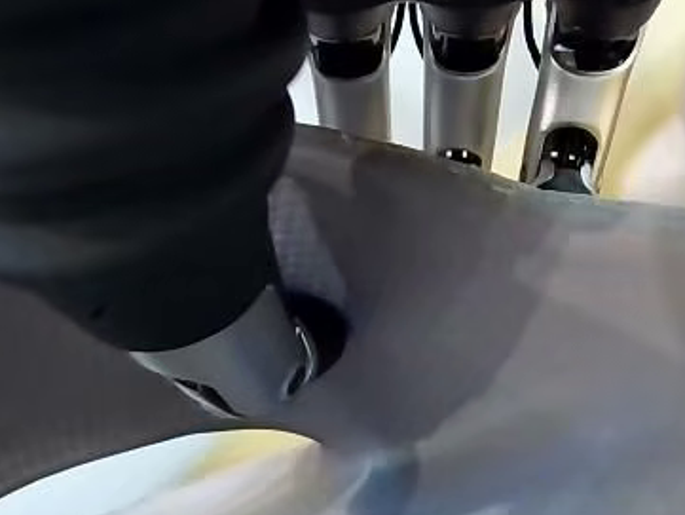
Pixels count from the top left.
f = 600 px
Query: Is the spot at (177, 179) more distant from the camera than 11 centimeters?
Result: no
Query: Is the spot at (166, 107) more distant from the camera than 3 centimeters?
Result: yes
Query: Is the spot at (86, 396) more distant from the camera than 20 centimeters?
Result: no
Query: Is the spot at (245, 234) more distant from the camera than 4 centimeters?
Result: yes
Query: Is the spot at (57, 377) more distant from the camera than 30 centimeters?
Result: no
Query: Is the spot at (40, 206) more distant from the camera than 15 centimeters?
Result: no
